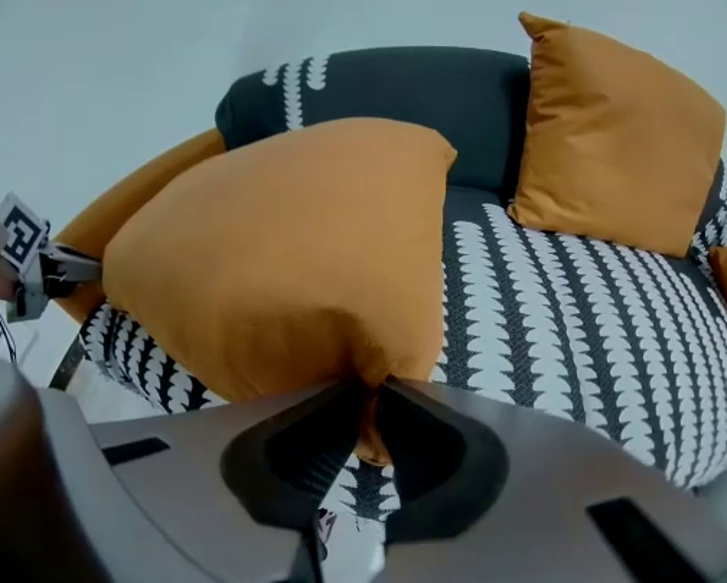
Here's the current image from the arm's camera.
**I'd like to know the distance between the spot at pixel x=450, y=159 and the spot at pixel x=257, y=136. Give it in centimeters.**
48.5 centimeters.

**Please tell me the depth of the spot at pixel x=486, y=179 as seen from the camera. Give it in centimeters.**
37.7 centimeters.

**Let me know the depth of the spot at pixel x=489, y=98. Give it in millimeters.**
280 millimeters.

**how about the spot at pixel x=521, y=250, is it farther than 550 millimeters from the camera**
No.

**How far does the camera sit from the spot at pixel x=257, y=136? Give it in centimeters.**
44.0 centimeters.

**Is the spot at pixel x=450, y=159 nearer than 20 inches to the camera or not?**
Yes.

